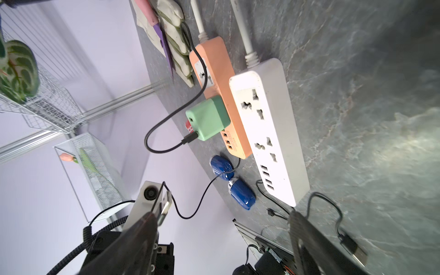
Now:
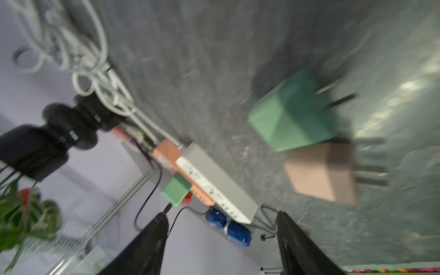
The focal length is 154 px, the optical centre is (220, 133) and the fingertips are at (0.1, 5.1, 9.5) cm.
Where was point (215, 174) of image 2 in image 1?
[287, 125]
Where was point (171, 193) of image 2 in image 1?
[203, 122]
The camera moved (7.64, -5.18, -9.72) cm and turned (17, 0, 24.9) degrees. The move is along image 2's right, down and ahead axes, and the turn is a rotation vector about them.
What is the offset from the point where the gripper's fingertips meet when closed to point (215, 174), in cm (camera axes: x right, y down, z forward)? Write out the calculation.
Same point in image 1: (287, 125)
Lens distortion: small
With the camera's turn undone = (287, 125) rotated by (-17, 0, -24.9) degrees = (287, 142)
Parallax in x = 287 − 215 = 72 px
Pixels from centre = 287 − 220 = 67 px
Depth = (focal length × move right − pixels from centre × move ahead) ÷ parallax = (154 × 7.64 − 67 × (-9.72)) ÷ 72 = (1176.56 − (-651.24)) ÷ 72 = 1827.8 ÷ 72 = 25.4 cm
Right of the camera ≈ -0.9 cm
Down from the camera ≈ 6.3 cm
Offset = (right, down, depth) − fingertips = (-0.9, 6.3, 25.4) − (0.1, 5.1, 9.5) = (-1.0, 1.2, 15.9) cm
If I closed now, would that point be between the fingertips? no
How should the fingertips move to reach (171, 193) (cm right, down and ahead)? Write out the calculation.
Same point in image 1: (203, 122)
Lens distortion: small
With the camera's turn undone = (203, 122) rotated by (-17, 0, -24.9) degrees = (209, 175)
Parallax in x = 209 − 171 = 38 px
Pixels from centre = 209 − 220 = -11 px
Depth = (focal length × move right − pixels from centre × move ahead) ÷ parallax = (154 × 7.64 − (-11) × (-9.72)) ÷ 38 = (1176.56 − 106.92) ÷ 38 = 1069.64 ÷ 38 = 28.1 cm
Right of the camera ≈ -9.1 cm
Down from the camera ≈ 10.2 cm
Offset = (right, down, depth) − fingertips = (-9.1, 10.2, 28.1) − (0.1, 5.1, 9.5) = (-9.2, 5.1, 18.6) cm
If I closed now, would that point be between the fingertips? no
